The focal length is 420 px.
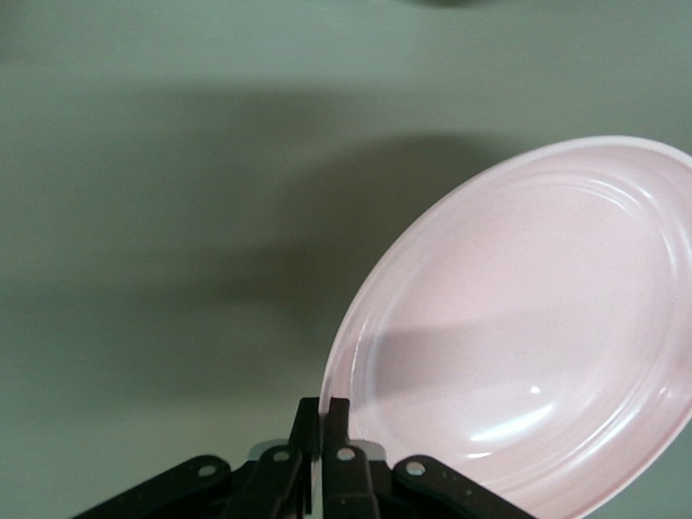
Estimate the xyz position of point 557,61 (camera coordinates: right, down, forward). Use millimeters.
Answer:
(130, -127, 259)

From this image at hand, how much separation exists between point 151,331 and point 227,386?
2.97 inches

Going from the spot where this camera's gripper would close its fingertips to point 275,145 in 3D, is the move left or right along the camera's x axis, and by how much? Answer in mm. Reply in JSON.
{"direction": "left", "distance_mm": 35}

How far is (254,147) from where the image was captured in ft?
0.84

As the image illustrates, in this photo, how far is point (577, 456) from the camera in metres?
0.20

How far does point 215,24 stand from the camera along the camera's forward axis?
0.741 feet

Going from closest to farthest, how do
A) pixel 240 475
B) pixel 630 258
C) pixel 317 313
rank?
1. pixel 240 475
2. pixel 630 258
3. pixel 317 313

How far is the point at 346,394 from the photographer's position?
0.16 m

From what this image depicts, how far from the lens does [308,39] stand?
0.23m

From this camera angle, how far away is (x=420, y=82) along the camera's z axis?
0.835 ft

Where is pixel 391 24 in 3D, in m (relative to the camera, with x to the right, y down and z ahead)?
(0.024, -0.137, 0.238)

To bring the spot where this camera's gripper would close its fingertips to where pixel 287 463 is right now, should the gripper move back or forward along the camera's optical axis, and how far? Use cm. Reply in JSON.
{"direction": "back", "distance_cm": 5.1}

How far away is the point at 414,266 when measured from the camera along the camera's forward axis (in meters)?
0.14

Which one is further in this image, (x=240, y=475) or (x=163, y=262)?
(x=163, y=262)

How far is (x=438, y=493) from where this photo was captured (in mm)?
99

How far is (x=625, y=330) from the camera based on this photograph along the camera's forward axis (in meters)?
0.17

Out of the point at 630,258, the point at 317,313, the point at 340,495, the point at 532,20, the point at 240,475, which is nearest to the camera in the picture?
the point at 340,495

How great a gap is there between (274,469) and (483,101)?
24.4 centimetres

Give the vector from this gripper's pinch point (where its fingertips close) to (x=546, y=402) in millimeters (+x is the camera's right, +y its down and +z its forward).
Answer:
(98, -1, 21)

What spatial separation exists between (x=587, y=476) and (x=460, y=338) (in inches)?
4.27

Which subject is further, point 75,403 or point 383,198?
point 75,403

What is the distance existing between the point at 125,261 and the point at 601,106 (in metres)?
0.33

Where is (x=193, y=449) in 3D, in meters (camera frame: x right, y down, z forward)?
(-0.138, 0.163, 0.366)

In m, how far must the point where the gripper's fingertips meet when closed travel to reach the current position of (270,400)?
0.20

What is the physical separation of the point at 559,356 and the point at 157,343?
27.0 centimetres

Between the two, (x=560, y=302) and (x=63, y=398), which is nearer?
(x=560, y=302)

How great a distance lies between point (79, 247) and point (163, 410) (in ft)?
0.50
